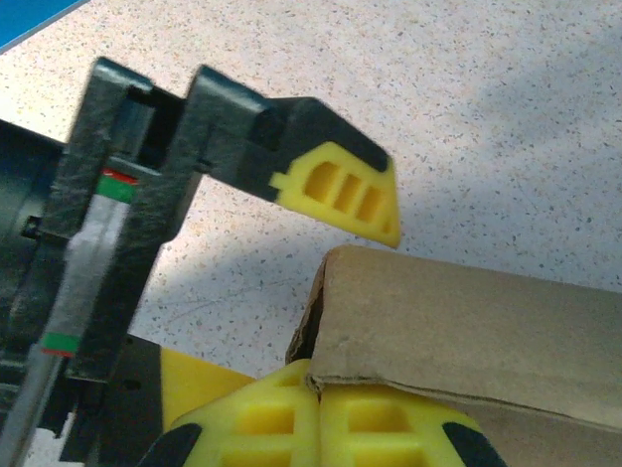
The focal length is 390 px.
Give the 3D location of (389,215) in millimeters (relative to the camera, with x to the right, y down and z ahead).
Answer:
(24, -6, 119)

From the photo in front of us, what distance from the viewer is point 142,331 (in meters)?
0.261

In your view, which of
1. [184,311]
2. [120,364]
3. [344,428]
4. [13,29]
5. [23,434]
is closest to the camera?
[344,428]

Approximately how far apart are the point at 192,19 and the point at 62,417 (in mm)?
340

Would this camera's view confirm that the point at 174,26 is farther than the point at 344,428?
Yes

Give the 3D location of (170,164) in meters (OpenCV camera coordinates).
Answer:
(-0.027, -0.013, 0.074)

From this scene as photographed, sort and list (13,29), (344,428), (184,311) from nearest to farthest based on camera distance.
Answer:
(344,428), (184,311), (13,29)

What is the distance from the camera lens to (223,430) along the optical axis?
6.2cm

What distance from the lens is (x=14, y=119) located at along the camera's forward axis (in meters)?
0.319

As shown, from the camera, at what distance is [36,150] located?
8.7 centimetres

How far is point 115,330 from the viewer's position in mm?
80

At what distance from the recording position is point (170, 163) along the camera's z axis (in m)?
0.074

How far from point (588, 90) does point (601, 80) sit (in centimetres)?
1.5

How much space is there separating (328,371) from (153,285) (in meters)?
0.230

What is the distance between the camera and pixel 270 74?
1.063 ft

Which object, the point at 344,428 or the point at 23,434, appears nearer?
the point at 344,428

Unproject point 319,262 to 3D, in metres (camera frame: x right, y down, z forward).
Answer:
(0.006, 0.020, 0.272)

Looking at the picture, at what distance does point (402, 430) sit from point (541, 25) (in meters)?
0.386

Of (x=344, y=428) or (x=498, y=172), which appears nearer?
(x=344, y=428)

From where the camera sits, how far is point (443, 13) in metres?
0.339

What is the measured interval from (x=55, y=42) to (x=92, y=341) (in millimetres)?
372

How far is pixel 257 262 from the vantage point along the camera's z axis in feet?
0.898

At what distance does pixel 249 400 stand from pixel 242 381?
0.089 metres
